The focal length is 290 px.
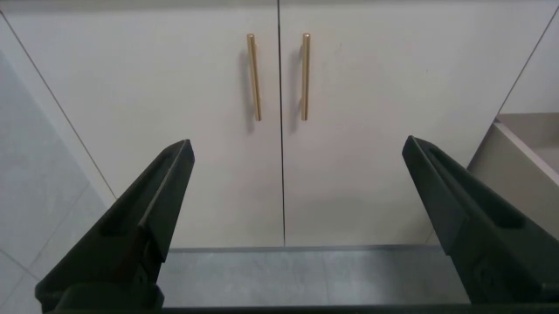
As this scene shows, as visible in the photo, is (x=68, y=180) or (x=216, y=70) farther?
(x=68, y=180)

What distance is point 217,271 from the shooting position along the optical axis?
0.82m

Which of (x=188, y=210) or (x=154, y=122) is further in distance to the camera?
(x=188, y=210)

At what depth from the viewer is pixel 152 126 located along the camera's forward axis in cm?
48.5

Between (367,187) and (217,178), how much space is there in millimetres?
316

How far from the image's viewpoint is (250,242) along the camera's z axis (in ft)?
2.42

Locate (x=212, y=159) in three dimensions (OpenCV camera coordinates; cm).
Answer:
(-12.3, -0.3, 53.7)

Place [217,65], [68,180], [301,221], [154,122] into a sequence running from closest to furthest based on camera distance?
[217,65]
[154,122]
[68,180]
[301,221]

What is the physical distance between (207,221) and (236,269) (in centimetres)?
23.9

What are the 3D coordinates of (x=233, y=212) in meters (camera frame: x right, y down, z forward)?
(-0.100, 0.119, 0.648)

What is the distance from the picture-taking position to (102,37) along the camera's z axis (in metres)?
0.39

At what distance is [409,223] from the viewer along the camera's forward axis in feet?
2.31

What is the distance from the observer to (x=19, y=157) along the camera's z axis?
46.1 centimetres

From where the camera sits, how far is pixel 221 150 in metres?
0.52

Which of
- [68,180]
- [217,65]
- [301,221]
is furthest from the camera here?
[301,221]

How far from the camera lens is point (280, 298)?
2.541 feet

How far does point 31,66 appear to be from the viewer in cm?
41.6

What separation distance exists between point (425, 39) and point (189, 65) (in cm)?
34.2

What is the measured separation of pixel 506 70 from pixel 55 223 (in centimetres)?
82.8

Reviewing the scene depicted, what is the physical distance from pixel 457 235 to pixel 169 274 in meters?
0.88

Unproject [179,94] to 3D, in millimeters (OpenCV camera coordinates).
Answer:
(-154, -104, 444)

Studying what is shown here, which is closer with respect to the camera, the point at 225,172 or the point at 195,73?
the point at 195,73

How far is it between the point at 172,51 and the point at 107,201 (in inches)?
15.74
